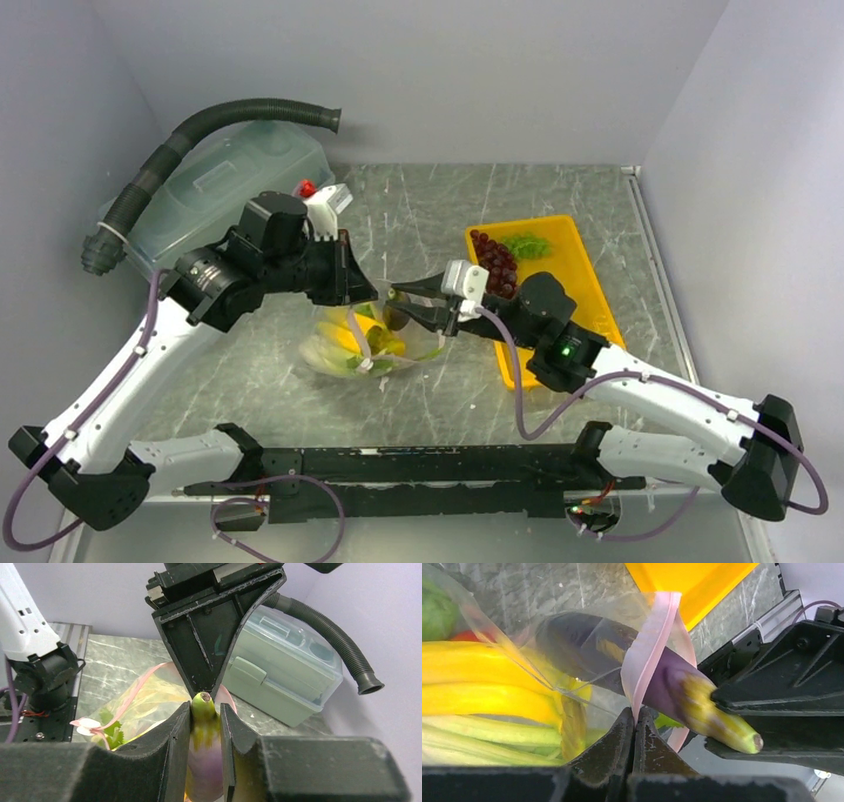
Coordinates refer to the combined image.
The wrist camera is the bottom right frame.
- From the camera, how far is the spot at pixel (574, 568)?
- It's roughly 425 mm from the lens.
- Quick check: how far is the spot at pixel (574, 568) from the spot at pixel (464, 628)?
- Close to 165 mm.
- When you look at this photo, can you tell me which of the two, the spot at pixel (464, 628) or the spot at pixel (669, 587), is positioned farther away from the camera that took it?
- The spot at pixel (669, 587) is further.
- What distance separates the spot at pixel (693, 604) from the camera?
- The spot at pixel (693, 604) sits about 494 mm away.
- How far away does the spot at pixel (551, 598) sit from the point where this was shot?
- It's about 413 mm away.
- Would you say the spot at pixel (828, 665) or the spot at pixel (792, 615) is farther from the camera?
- It's the spot at pixel (792, 615).
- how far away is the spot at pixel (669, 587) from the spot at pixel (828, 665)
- Roughly 395 mm in a straight line.
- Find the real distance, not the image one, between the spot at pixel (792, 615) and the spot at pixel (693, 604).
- ~366 mm
